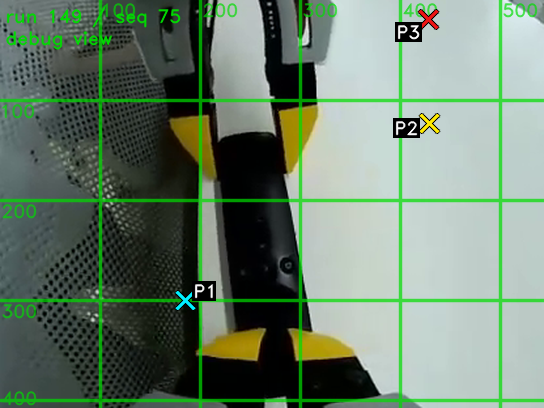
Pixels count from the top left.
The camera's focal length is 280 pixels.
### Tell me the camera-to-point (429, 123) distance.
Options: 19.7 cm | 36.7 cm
19.7 cm

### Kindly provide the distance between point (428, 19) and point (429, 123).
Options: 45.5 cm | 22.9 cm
22.9 cm

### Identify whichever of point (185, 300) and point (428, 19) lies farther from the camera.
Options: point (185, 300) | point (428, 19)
point (428, 19)

